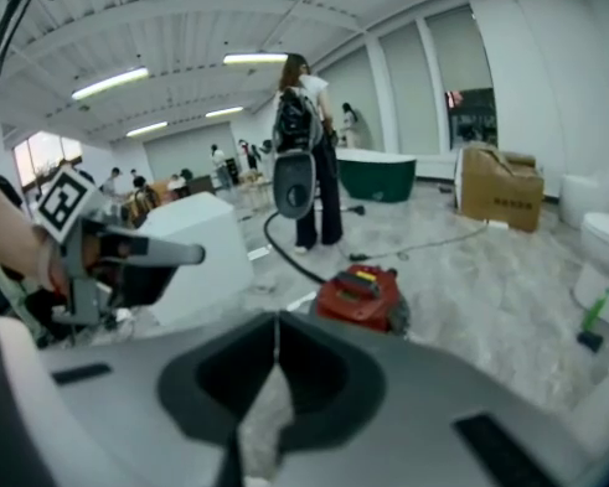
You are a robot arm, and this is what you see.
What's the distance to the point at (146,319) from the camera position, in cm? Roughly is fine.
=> 105
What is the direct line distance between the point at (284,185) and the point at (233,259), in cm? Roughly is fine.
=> 63
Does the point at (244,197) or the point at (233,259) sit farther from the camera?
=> point at (244,197)
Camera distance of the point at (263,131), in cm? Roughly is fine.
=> 590
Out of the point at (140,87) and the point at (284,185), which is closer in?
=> point at (284,185)
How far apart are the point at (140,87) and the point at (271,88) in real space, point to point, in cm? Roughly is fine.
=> 384
